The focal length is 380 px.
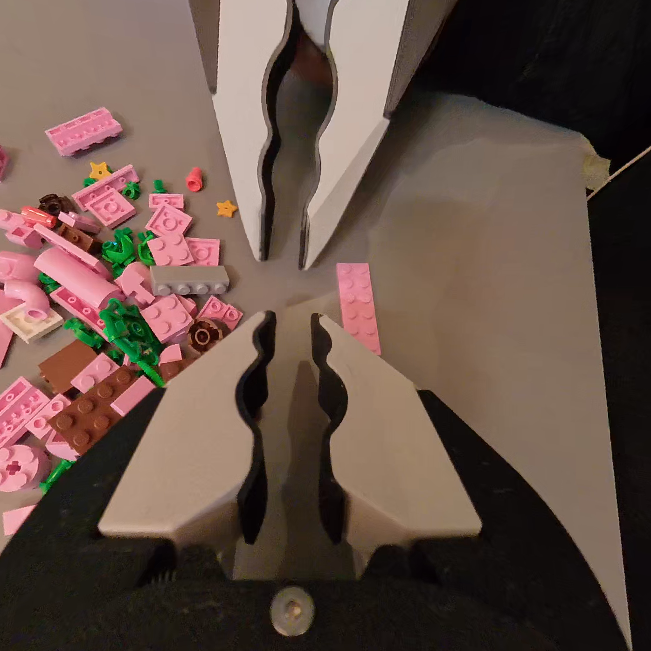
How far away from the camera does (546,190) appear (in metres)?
0.24

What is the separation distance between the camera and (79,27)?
226mm

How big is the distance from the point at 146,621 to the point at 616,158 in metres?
0.36

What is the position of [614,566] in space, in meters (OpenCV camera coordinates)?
(0.117, 0.099, 0.154)

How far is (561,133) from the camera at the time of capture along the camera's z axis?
0.26 metres

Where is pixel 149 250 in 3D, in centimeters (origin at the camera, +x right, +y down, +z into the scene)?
(-8.1, -3.3, 16.8)

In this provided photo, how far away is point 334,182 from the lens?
0.15m

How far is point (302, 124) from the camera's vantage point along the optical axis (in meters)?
0.23

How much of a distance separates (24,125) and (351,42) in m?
0.17

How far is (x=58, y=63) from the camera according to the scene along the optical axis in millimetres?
212

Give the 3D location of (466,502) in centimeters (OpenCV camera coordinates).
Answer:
(2.5, 3.3, 6.8)

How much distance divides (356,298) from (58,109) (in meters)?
0.19

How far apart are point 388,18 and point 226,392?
13.6 cm

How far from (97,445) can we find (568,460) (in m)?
0.19

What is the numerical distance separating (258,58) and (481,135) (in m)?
0.16

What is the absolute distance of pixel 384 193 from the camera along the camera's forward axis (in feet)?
0.71

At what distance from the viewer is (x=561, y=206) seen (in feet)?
0.77

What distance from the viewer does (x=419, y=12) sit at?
0.14 m
